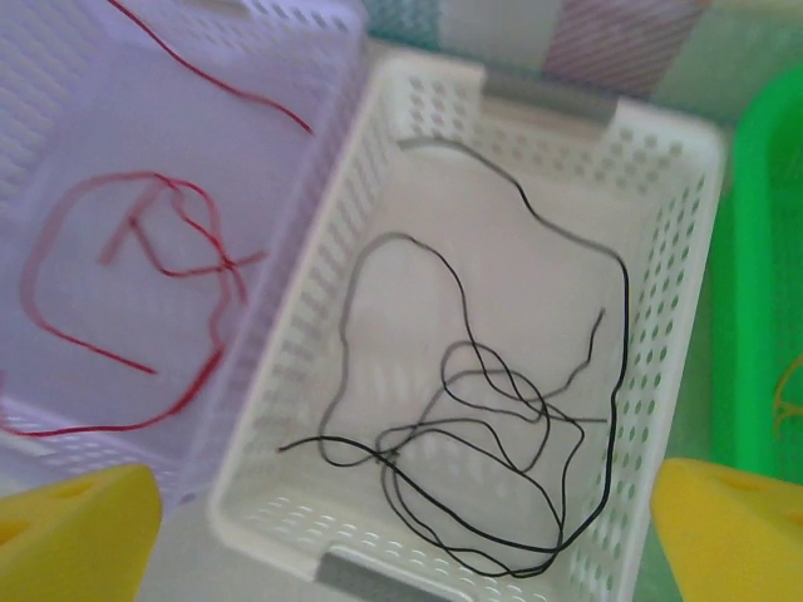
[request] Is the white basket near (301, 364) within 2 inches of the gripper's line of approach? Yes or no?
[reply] No.
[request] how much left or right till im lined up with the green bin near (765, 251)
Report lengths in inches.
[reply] 7.3 inches right.
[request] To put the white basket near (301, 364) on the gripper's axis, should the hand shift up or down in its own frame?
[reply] Down.
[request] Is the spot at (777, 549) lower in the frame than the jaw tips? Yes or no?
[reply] Yes.
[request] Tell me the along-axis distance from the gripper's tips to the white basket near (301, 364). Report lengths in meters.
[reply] 0.199 meters.
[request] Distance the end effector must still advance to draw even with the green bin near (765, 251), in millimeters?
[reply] 166 millimeters.
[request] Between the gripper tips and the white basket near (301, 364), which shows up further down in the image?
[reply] The gripper tips.
